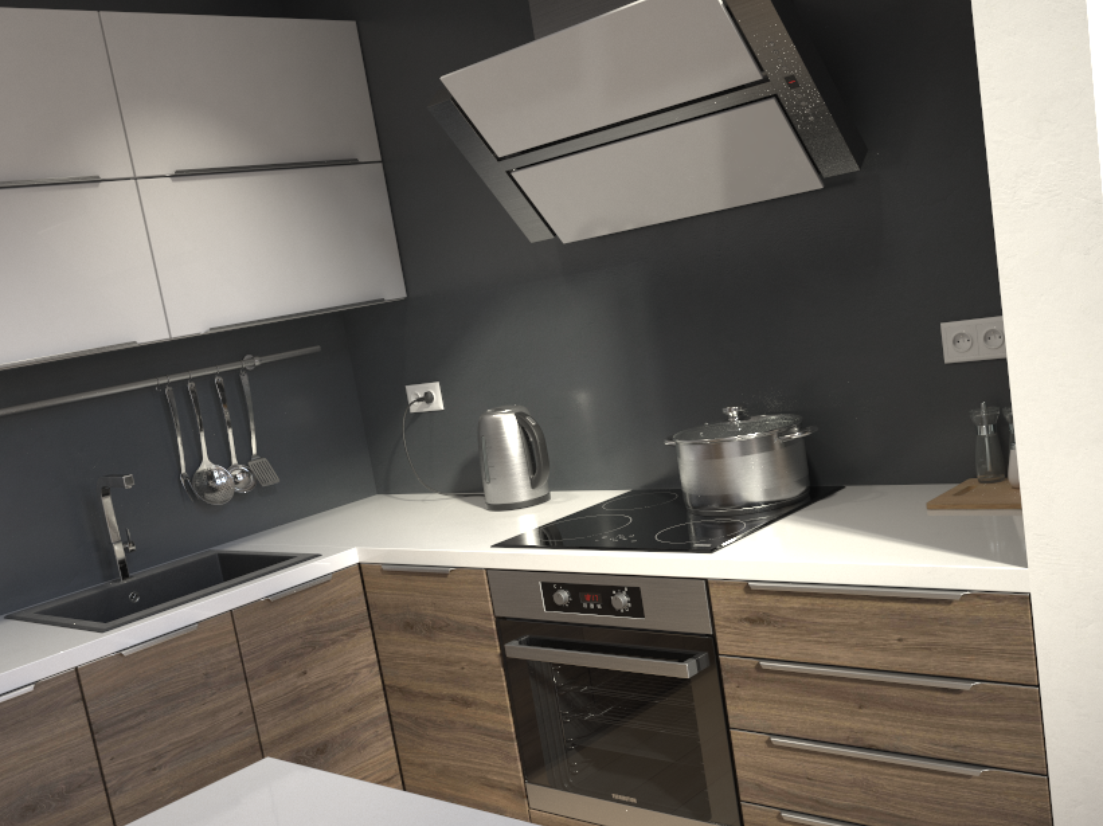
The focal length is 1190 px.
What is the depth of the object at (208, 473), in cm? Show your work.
Endpoints: (191, 376), (220, 504)
Real size ~ 38.0 cm
Size in the image = sqrt((220 - 191)**2 + (504 - 376)**2) = 131 px
Depth = focal length * real size / size in the image = 1190 * 38.0 / 131 = 345.2 cm
